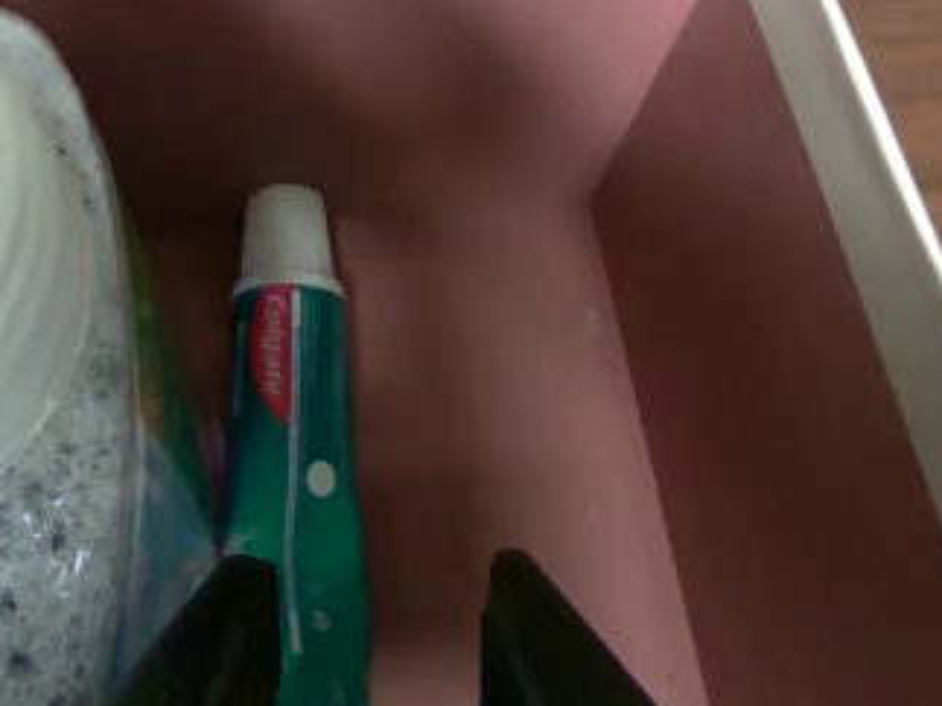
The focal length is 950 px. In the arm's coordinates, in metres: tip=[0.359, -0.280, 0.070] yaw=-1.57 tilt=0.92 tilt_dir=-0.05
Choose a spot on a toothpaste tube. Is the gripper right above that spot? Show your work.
Toothpaste tube: at (296, 523)
Spot straight below the gripper: (323, 650)
Gap right in the image ~ -0.005 m
Gap up in the image ~ 0.020 m
Image right, in the arm's axes = (cos(yaw), sin(yaw)) = (cos(-1.57), sin(-1.57)) = (0.001, -1.000)
Image up, in the arm's axes = (-sin(yaw), cos(yaw)) = (1.000, 0.001)
Move = gap right * image right + gap up * image up = -0.005 * (0.001, -1.000) + 0.020 * (1.000, 0.001) = (0.020, 0.005) m
Goal = tip + move = (0.359, -0.280) + (0.020, 0.005) = (0.379, -0.275) m
Length of the move = sqrt(0.020**2 + 0.005**2) = 0.021 m
Lined up (within 0.02 m)? 0.021 >= 0.02, so no
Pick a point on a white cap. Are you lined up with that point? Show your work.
White cap: at (287, 231)
Spot straight below the gripper: (323, 650)
Gap right in the image ~ -0.008 m
Gap up in the image ~ 0.074 m
Image right, in the arm's axes = (cos(yaw), sin(yaw)) = (cos(-1.57), sin(-1.57)) = (0.001, -1.000)
Image up, in the arm's axes = (-sin(yaw), cos(yaw)) = (1.000, 0.001)
Move = gap right * image right + gap up * image up = -0.008 * (0.001, -1.000) + 0.074 * (1.000, 0.001) = (0.074, 0.008) m
Goal = tip + move = (0.359, -0.280) + (0.074, 0.008) = (0.433, -0.272) m
Length of the move = sqrt(0.074**2 + 0.008**2) = 0.074 m
Lined up (within 0.02 m)? 0.074 >= 0.02, so no
